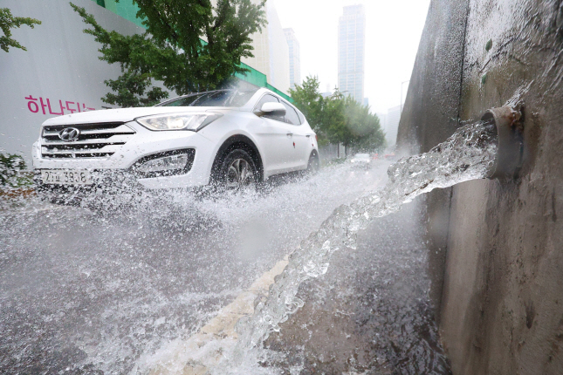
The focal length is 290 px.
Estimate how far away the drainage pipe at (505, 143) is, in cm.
97.2
